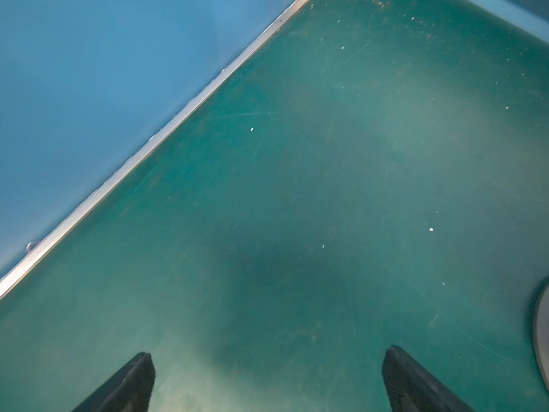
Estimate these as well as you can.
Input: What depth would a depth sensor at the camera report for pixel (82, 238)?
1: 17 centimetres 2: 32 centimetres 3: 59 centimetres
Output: 1: 17 centimetres
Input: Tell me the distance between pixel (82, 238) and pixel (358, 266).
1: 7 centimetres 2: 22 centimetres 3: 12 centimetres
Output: 2: 22 centimetres
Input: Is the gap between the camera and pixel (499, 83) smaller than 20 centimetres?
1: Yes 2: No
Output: 2: No
